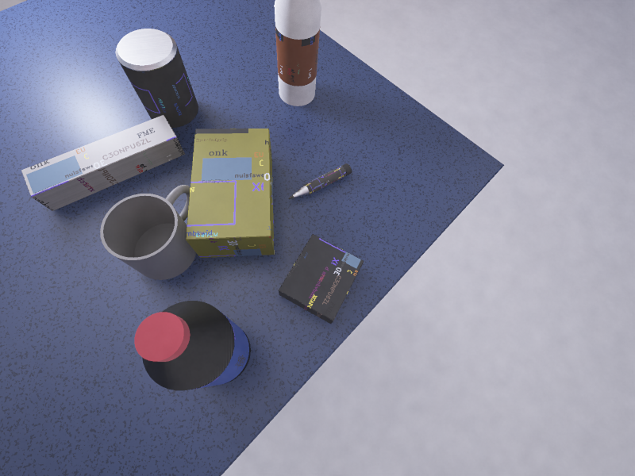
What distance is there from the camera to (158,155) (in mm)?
451

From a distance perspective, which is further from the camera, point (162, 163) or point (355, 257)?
point (162, 163)

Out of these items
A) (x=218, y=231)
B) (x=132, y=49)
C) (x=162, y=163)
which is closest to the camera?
(x=218, y=231)

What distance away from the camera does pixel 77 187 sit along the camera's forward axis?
421 millimetres

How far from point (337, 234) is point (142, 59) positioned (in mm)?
327

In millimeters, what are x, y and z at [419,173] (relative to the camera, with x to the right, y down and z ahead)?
(156, -99, 494)

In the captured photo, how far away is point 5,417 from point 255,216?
0.335 meters

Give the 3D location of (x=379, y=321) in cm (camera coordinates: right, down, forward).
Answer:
(23.1, 31.4, 121.7)

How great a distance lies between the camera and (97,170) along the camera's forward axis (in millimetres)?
416

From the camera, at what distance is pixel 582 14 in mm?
2031

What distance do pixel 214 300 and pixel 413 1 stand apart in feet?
7.503

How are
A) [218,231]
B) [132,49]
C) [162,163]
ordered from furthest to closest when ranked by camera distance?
[162,163] > [132,49] > [218,231]

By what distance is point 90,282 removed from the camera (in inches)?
15.70

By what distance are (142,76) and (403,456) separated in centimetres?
122.8

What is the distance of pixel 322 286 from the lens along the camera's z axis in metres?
0.389

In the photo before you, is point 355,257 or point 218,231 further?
point 355,257

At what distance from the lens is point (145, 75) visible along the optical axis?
40.3 cm

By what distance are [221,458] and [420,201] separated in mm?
403

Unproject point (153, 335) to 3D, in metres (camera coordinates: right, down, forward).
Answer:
(-0.103, 0.062, 0.205)

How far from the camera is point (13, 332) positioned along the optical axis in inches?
14.63

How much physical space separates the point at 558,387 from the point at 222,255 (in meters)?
1.349

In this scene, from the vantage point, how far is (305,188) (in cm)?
45.4

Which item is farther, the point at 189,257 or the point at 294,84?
the point at 294,84
